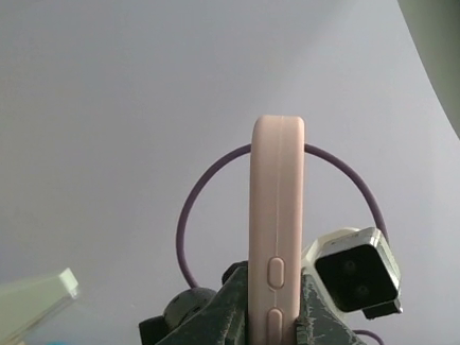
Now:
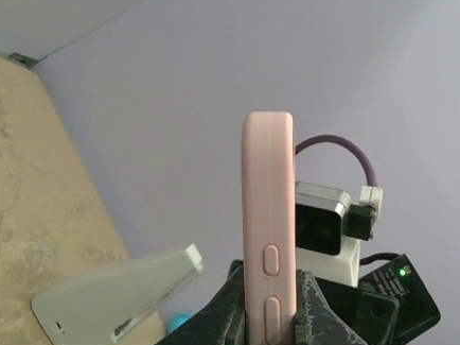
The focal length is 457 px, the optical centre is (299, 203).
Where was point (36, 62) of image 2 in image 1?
out of view
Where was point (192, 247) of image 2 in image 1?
[67, 272]
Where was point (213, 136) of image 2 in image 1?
[97, 155]
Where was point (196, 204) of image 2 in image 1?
[75, 225]
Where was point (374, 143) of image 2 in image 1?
hidden
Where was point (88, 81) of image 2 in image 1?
out of view
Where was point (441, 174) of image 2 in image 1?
[324, 202]
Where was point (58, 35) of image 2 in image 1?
out of view
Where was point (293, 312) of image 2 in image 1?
on the gripper
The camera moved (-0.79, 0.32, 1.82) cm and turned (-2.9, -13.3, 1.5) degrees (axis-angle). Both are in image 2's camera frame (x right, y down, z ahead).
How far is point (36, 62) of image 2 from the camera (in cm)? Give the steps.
Same point in image 1: out of view, so can't triangulate
Depth by eye ≈ 89.2 cm
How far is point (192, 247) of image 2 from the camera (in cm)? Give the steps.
Same point in image 1: (67, 272)
Lens distortion: small
Corrected for the turn = (67, 272) rotated by (2.9, 13.3, -1.5) degrees = (191, 248)
Disparity in x = 191 − 192 = -1 px, too small to triangulate
Depth by eye ≈ 56.9 cm
